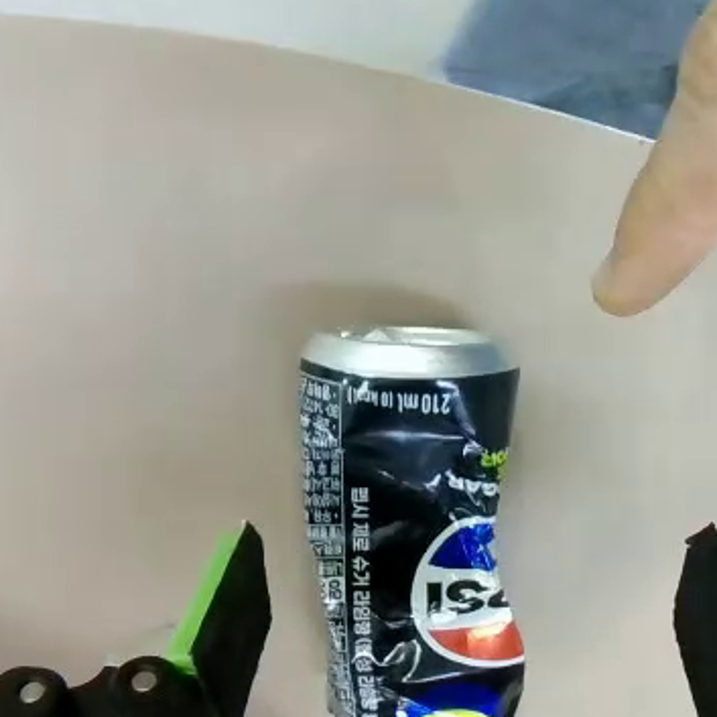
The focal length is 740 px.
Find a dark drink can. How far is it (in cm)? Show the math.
Position in the image: (417, 482)
Opposite edges: (314, 554), (495, 550)
Apparent span = √((495 - 314)² + (554 - 550)²) = 181 px
Real span ≈ 4.2 cm
Distance from the camera = focal length · real span / apparent span = 740 · 4.2 / 181 = 17.2 cm
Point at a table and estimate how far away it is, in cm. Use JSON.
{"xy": [23, 275], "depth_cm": 17.6}
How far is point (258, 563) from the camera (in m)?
0.13
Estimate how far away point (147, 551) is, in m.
0.20
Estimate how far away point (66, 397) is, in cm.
18.4
